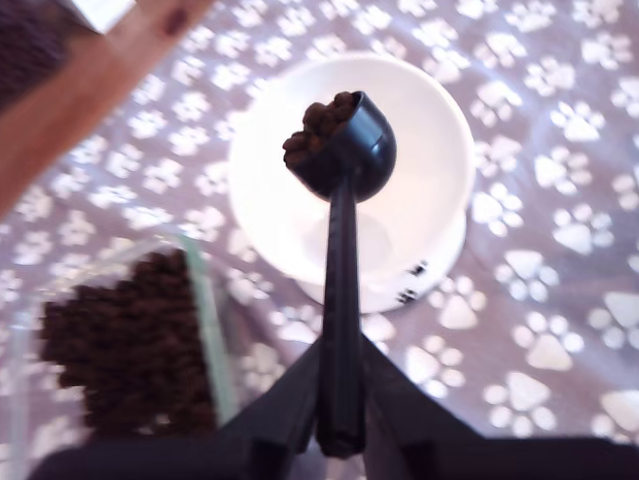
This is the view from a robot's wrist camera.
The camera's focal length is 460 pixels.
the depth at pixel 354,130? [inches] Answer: 7.2 in
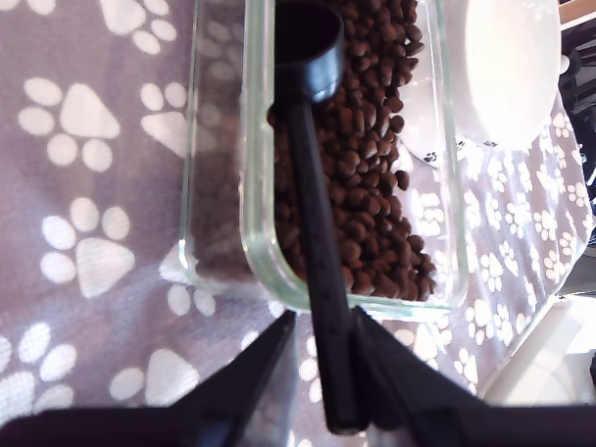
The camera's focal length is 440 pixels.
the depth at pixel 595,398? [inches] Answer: 16.8 in
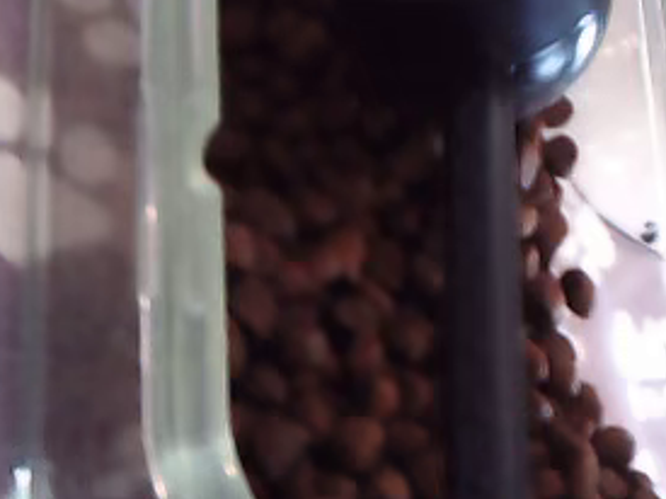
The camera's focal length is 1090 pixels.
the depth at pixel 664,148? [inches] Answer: 8.6 in
